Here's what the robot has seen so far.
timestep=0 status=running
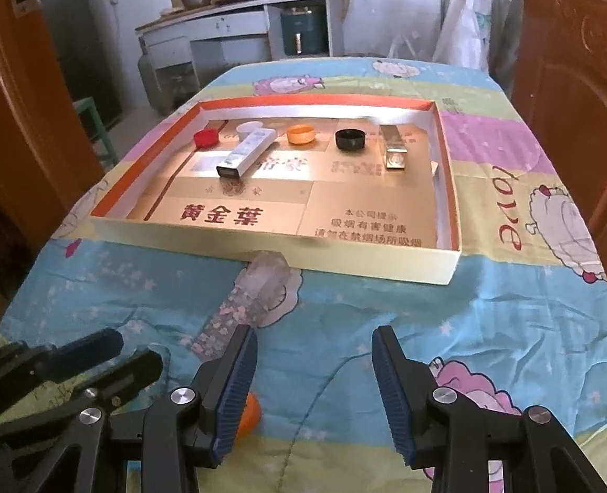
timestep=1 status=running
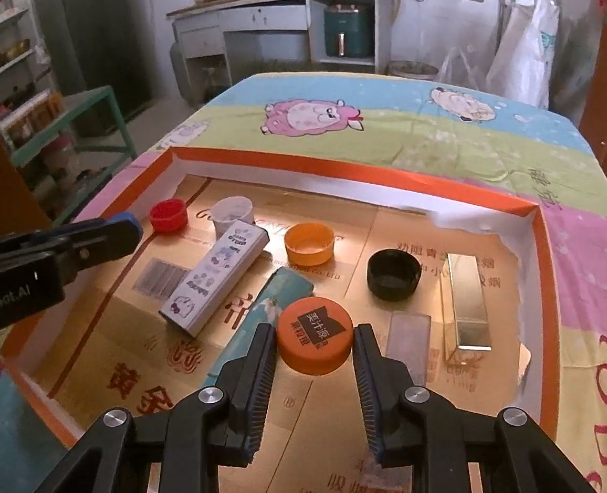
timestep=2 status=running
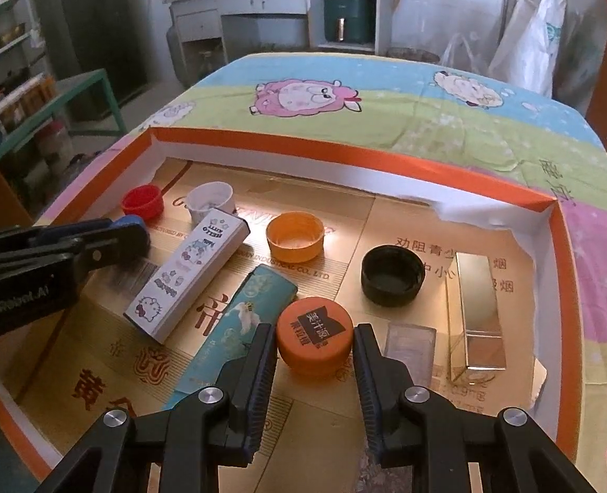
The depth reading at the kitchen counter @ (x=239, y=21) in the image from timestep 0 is 139.1 cm.
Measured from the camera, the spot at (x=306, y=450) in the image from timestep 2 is 10.9 cm away.
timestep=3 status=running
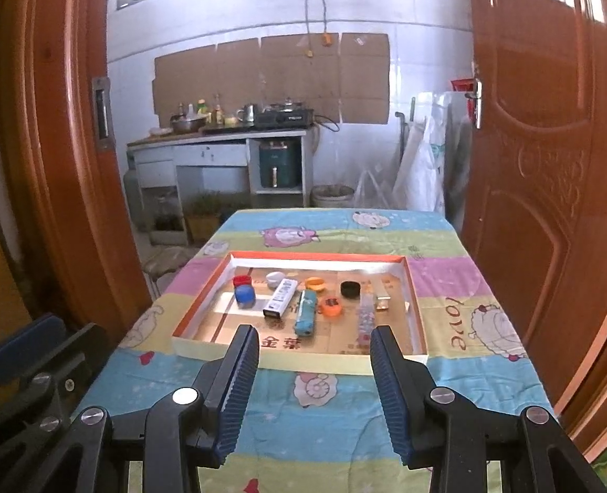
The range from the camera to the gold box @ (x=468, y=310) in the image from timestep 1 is 13.9 cm.
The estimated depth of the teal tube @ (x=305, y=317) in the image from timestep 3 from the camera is 41.4 cm.
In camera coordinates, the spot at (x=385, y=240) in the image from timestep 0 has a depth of 22.8 cm.
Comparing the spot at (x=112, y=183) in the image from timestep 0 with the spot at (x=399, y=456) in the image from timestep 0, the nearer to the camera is the spot at (x=399, y=456) in the image from timestep 0.
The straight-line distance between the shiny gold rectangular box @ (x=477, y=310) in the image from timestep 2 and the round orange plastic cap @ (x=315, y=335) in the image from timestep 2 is 6.8 cm.
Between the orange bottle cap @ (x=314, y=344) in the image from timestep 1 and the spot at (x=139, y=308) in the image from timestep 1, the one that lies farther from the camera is the spot at (x=139, y=308) in the image from timestep 1.
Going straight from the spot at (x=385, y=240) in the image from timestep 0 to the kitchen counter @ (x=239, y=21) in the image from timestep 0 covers 170.9 cm.
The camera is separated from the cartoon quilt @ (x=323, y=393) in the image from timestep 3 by 31.9 cm.
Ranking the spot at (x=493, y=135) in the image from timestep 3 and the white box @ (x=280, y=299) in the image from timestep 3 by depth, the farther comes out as the spot at (x=493, y=135) in the image from timestep 3.
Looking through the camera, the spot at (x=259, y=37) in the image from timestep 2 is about 164.5 cm away.
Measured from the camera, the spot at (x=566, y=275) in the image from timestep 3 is 53.0 cm away.
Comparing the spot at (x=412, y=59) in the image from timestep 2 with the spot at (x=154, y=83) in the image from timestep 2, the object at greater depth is the spot at (x=154, y=83) in the image from timestep 2.
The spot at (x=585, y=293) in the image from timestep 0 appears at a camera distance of 17.2 cm.
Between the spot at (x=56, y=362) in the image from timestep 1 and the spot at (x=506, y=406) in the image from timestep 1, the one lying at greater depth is the spot at (x=56, y=362) in the image from timestep 1.
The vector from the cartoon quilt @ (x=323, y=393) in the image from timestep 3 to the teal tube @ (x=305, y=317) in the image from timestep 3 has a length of 11.5 cm.
